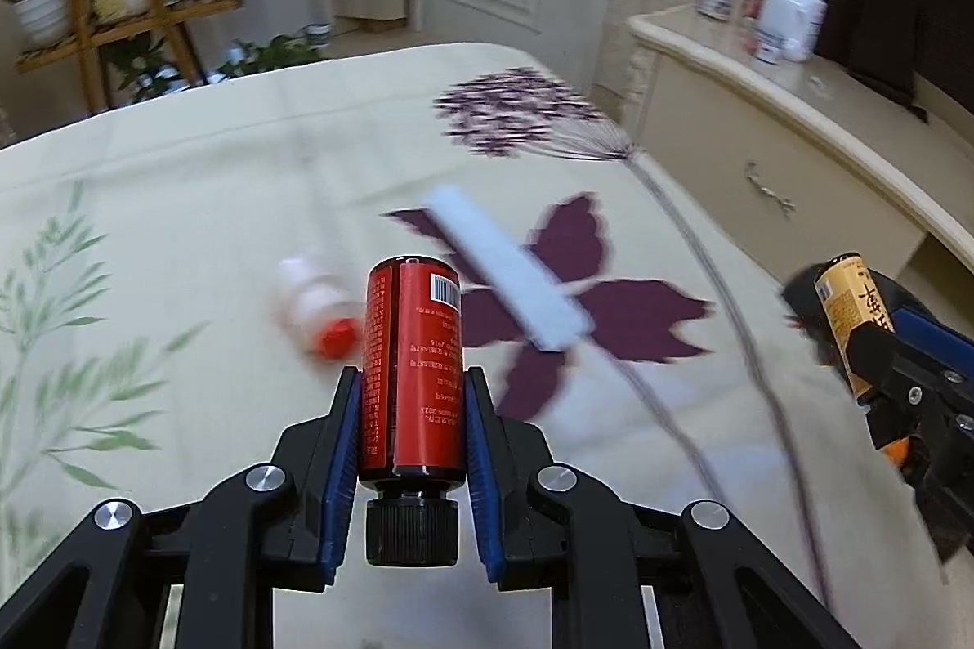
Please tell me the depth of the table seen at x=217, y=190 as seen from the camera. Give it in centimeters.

25.1

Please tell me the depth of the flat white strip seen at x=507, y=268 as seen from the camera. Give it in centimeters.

20.5

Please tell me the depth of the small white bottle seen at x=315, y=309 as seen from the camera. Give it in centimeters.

17.5

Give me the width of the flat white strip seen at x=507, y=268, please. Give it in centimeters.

2.4

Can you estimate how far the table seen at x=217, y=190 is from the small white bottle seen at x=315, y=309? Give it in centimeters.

11.6

